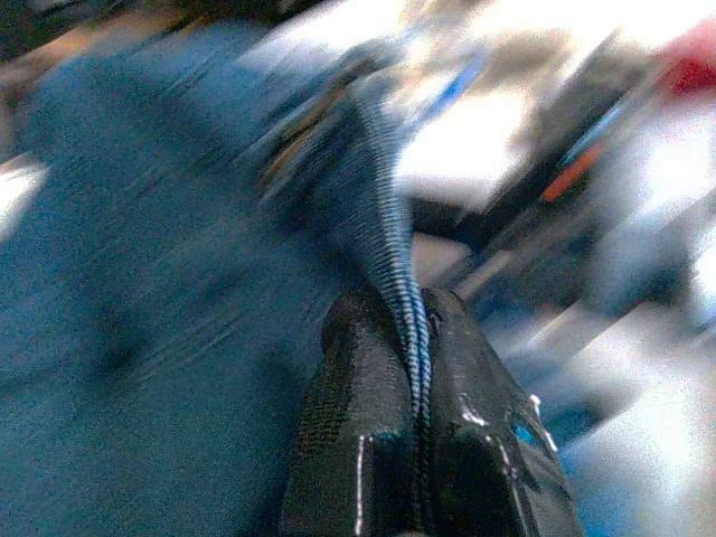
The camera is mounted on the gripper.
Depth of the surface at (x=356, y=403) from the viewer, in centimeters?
Around 6.0 cm.
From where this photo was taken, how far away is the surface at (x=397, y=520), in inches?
Around 2.3 in.
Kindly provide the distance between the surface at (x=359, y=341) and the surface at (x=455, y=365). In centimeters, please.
Around 1.5 cm.
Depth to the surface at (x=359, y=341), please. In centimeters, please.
Around 7.0 cm.
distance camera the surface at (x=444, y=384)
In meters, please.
Around 0.063 m.
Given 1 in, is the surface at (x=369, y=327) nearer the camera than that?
No.
